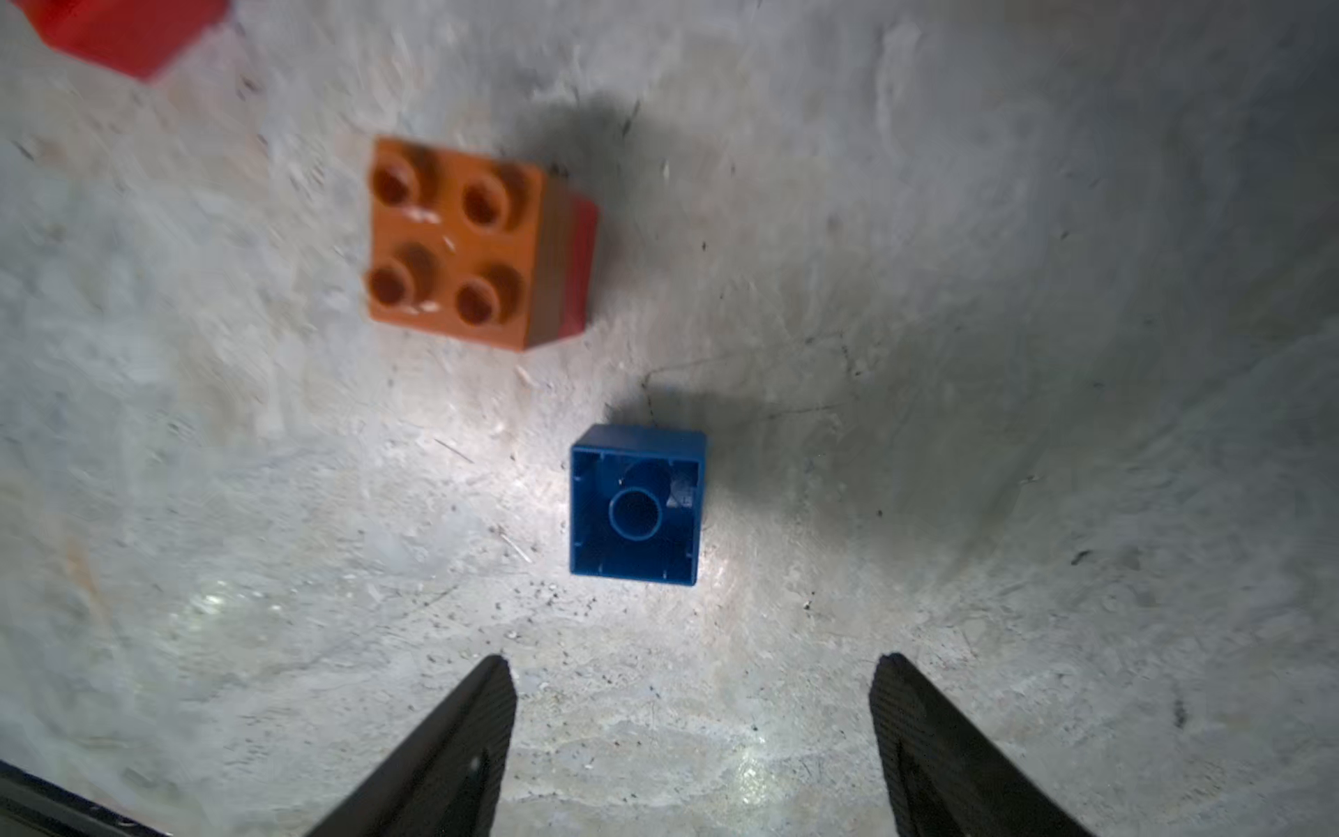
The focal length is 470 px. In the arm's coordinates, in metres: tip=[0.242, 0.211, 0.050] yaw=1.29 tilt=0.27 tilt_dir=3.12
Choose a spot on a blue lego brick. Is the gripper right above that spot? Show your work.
Blue lego brick: at (639, 469)
Where the gripper would land: (696, 557)
Error right in the picture ≈ -0.014 m
Error up in the picture ≈ 0.033 m
Picture right, in the arm's axes = (cos(yaw), sin(yaw)) = (cos(1.29), sin(1.29)) = (0.277, 0.961)
Picture up, in the arm's axes = (-sin(yaw), cos(yaw)) = (-0.961, 0.277)
Move = error right × picture right + error up × picture up = -0.014 × (0.277, 0.961) + 0.033 × (-0.961, 0.277) = (-0.036, -0.004) m
New position = tip + move = (0.242, 0.211) + (-0.036, -0.004) = (0.206, 0.207) m
Distance to move = √((-0.036)² + (-0.004)²) = 0.036 m
Lined up (within 0.02 m)? 0.036 ≥ 0.02, so no
